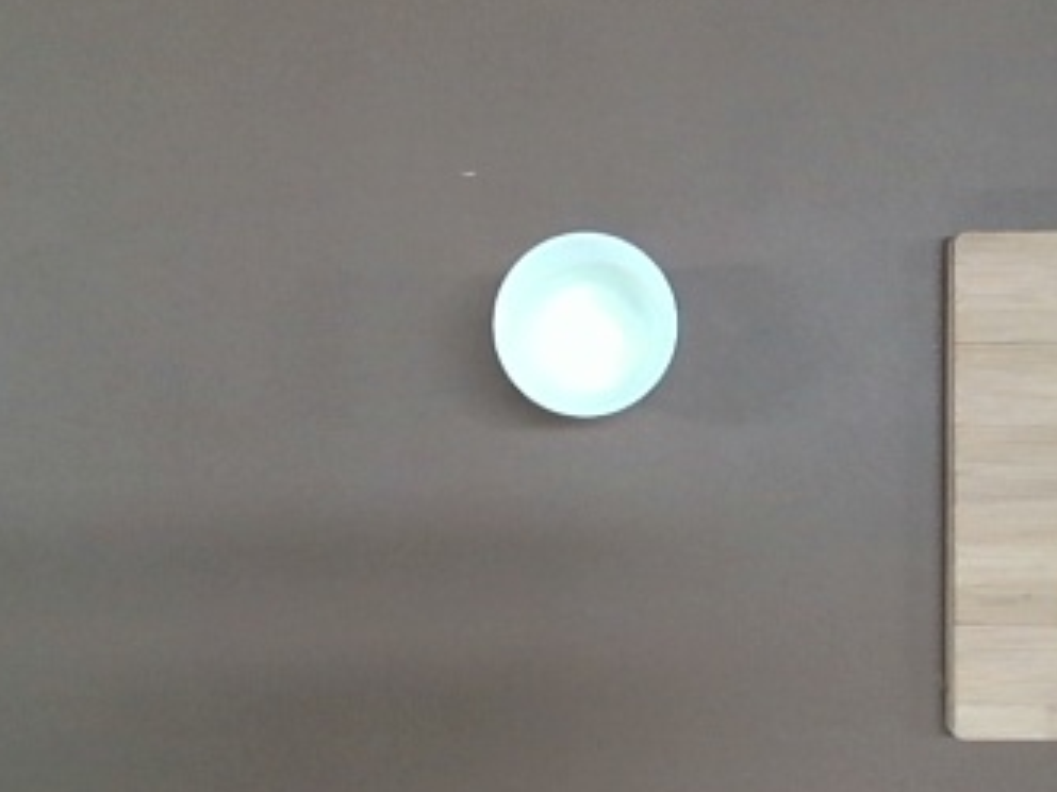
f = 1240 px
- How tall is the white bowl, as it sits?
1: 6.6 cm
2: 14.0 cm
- 1
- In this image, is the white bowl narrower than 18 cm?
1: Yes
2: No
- 1
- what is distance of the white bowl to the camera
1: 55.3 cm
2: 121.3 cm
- 1
